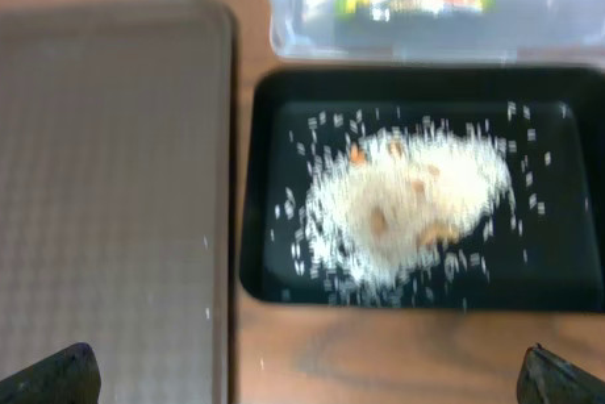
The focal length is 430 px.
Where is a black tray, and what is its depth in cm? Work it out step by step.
Location: (576, 266)
Opposite edges: (448, 306), (455, 68)
Span in the image = √((455 − 448)² + (306 − 68)²) = 238 px
Real span ≈ 18.3 cm
Distance from the camera = focal length × real span ÷ span in the image = 430 × 18.3 ÷ 238 = 33.1 cm
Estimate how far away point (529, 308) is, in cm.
30.7
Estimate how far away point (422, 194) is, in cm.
33.2
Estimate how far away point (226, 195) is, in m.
0.346
